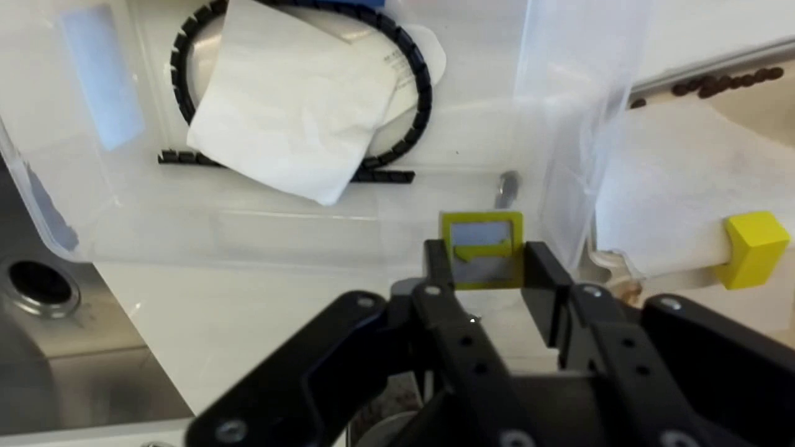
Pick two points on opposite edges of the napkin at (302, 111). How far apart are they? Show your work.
Actual size ~ 12.2 cm
Edge pixels: (214, 70), (369, 142)
Size in pixels = sqrt((369 - 214)**2 + (142 - 70)**2) = 171 px
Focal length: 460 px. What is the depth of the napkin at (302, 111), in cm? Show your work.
Distance = focal length * actual size / size in pixels = 460 * 12.2 / 171 = 32.8 cm
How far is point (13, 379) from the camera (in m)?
1.456
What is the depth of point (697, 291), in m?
0.411
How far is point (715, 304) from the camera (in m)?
0.418
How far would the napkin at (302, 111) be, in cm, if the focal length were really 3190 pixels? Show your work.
Distance = focal length * actual size / size in pixels = 3190 * 12.2 / 171 = 227.6 cm
